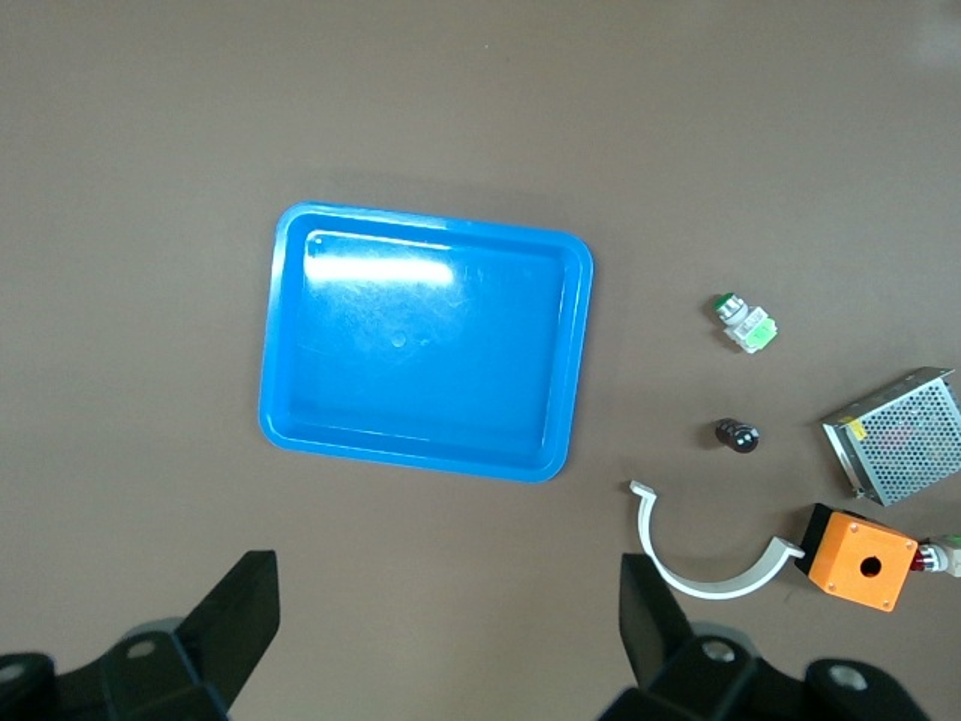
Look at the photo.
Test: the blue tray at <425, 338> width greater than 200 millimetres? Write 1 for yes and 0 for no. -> 1
